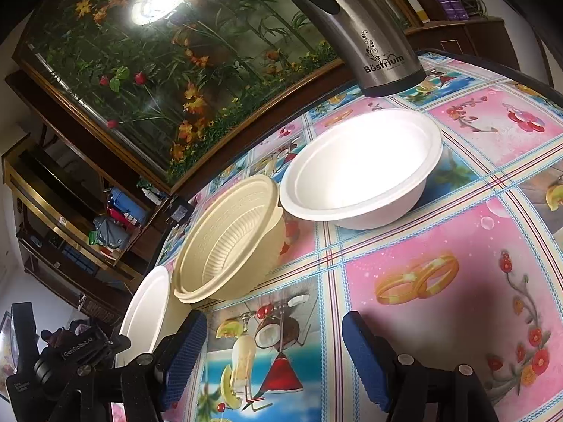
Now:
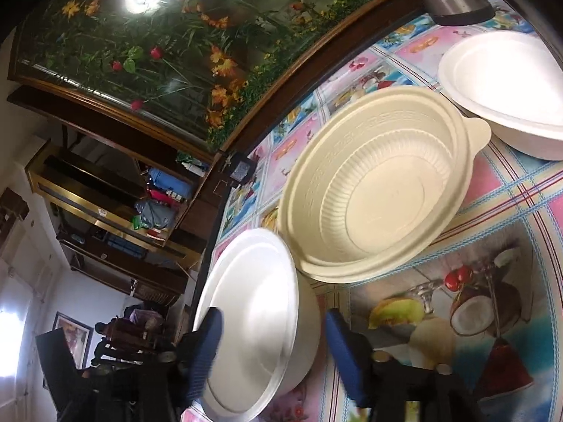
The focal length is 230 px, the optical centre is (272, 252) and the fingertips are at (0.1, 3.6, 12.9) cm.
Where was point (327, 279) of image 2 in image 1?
[183, 301]
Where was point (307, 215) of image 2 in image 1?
[195, 261]
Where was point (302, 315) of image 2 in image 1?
[166, 326]
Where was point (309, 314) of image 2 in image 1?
[173, 326]
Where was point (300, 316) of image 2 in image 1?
[164, 327]
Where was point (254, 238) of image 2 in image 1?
[161, 272]
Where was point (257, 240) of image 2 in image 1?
[161, 274]
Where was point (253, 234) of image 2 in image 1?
[161, 269]
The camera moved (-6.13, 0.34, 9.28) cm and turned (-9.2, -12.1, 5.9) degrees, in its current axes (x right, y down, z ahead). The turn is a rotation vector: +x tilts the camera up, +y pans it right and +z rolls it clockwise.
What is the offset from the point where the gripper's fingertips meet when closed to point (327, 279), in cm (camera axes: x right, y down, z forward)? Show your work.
In image 1: (183, 301)
Lens distortion: too large to triangulate
Depth ≈ 11.2 cm
Right of the camera = (x − centre x) × depth / focal length = (327 − 272) × 11.2 / 230 = 2.7 cm
Down from the camera = (y − centre y) × depth / focal length = (279 − 252) × 11.2 / 230 = 1.3 cm
From the fingertips = (right, down, depth) − fingertips = (2.7, 1.3, 11.2) − (0.1, 3.6, 12.9) = (2.6, -2.3, -1.7) cm
Between the fingers? no
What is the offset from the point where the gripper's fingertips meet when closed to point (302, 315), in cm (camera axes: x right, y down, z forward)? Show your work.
In image 1: (166, 326)
Lens distortion: too large to triangulate
Depth ≈ 11.2 cm
Right of the camera = (x − centre x) × depth / focal length = (302 − 272) × 11.2 / 230 = 1.5 cm
Down from the camera = (y − centre y) × depth / focal length = (315 − 252) × 11.2 / 230 = 3.1 cm
From the fingertips = (right, down, depth) − fingertips = (1.5, 3.1, 11.2) − (0.1, 3.6, 12.9) = (1.4, -0.5, -1.7) cm
Between the fingers? yes
